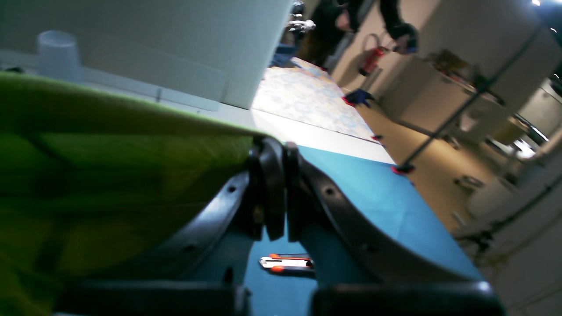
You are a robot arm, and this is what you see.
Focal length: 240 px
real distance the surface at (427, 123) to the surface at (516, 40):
150.8 cm
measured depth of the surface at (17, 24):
50.4 cm
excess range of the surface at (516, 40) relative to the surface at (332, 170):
255.3 cm
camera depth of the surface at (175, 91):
70.9 cm
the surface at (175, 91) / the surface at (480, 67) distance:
439.9 cm
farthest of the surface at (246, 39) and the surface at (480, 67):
The surface at (480, 67)
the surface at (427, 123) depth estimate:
397.3 cm
